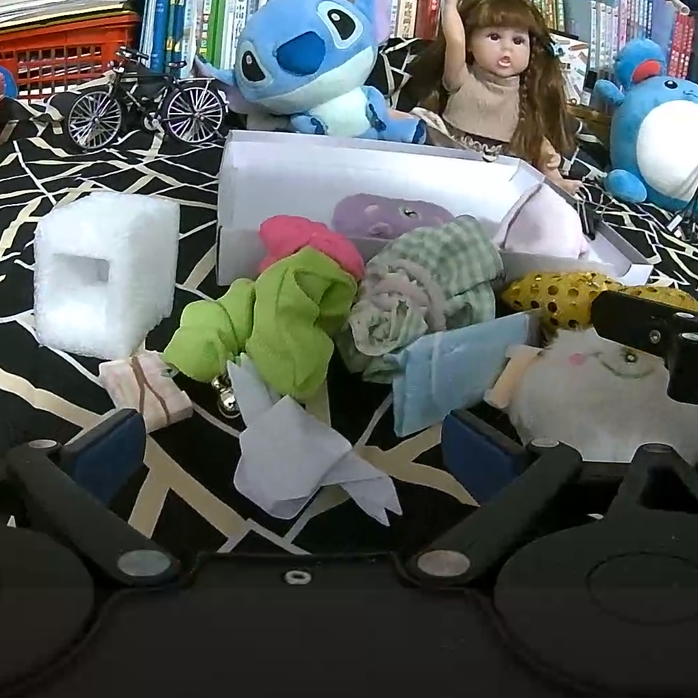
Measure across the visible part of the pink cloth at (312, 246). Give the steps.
Physical size ≈ 3.9 cm
Edges: (262, 243), (358, 250)
Size in the image = √((358 - 262)² + (250 - 243)²) = 96 px
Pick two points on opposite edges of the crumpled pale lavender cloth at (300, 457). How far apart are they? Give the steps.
Physical size ≈ 3.8 cm
Edges: (261, 508), (328, 422)
Size in the image = √((328 - 261)² + (508 - 422)²) = 109 px
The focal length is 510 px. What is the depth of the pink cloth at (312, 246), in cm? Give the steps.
Distance = focal length × physical size / size in the image = 510 × 3.9 / 96 = 20.7 cm
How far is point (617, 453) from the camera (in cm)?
16.6
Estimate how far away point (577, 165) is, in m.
0.59
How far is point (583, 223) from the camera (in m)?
0.38
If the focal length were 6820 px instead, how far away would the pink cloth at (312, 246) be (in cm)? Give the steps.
Distance = focal length × physical size / size in the image = 6820 × 3.9 / 96 = 277.1 cm
